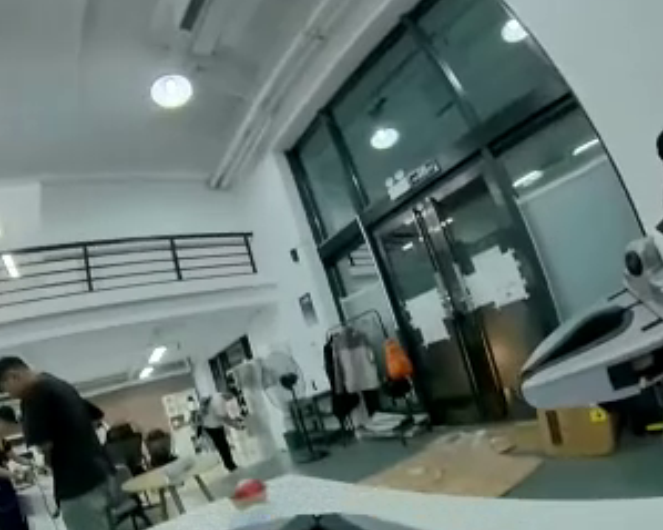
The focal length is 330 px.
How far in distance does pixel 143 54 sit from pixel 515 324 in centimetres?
558.5

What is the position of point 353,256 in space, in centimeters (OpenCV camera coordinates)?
(32.3, -13.4, 496.2)

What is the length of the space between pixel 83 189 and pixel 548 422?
658.7cm

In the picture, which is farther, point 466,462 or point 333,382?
point 333,382

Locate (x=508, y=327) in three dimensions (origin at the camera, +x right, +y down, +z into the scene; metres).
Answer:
(1.951, 0.609, 3.438)

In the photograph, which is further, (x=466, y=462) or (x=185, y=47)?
(x=185, y=47)

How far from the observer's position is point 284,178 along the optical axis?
5.52 meters

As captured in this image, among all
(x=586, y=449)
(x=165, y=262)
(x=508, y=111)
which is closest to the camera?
(x=586, y=449)

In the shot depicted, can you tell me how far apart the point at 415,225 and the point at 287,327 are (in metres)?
2.60

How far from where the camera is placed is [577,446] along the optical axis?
1.93 meters

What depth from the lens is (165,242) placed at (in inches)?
198.07

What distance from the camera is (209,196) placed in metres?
5.96

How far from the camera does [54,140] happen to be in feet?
13.39

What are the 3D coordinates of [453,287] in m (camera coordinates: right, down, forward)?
(1.444, 0.228, 3.913)

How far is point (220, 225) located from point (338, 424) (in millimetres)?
3864

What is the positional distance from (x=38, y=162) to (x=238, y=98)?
320.8 centimetres

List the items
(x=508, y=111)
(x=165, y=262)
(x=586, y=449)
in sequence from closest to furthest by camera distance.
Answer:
(x=586, y=449), (x=508, y=111), (x=165, y=262)

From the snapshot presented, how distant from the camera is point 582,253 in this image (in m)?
2.92

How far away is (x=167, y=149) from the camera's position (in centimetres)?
534.2

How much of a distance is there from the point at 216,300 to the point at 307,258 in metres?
1.53

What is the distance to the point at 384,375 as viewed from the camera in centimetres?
418.4

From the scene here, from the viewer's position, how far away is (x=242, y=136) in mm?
5344

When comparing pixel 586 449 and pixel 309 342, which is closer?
pixel 586 449
